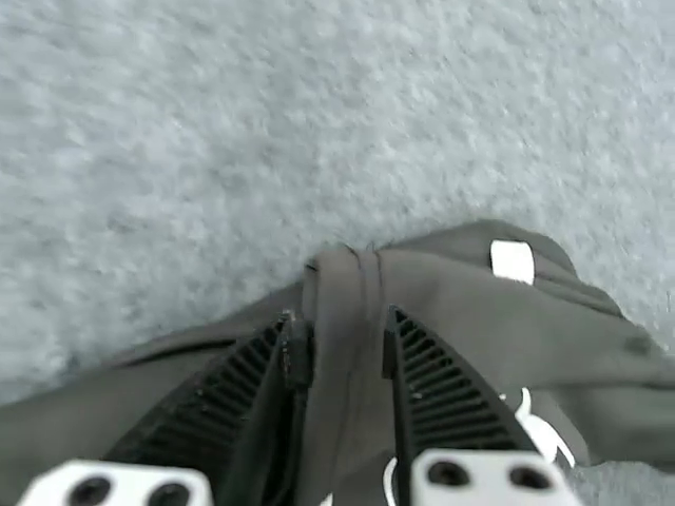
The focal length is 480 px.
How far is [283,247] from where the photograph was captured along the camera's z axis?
0.163 metres

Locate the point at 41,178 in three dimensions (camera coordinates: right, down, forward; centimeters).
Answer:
(-8.0, -1.9, 13.6)

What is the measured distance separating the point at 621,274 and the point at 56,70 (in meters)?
0.259

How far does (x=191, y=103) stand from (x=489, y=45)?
0.149m

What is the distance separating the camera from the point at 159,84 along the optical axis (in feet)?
0.517

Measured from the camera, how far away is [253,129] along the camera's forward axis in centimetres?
16.8

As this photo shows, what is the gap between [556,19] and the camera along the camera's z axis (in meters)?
0.258

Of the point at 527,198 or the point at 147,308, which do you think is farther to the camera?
the point at 527,198

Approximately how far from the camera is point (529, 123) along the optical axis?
0.758 feet

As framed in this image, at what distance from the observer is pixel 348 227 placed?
175 millimetres

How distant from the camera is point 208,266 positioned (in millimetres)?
151

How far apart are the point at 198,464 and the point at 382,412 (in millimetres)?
79

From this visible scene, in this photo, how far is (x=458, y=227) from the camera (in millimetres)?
196

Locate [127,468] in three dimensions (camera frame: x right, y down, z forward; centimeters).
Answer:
(-3.0, 3.4, 7.3)

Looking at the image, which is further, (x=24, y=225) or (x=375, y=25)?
(x=375, y=25)

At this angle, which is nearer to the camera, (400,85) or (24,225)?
(24,225)

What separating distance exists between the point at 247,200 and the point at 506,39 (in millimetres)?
162
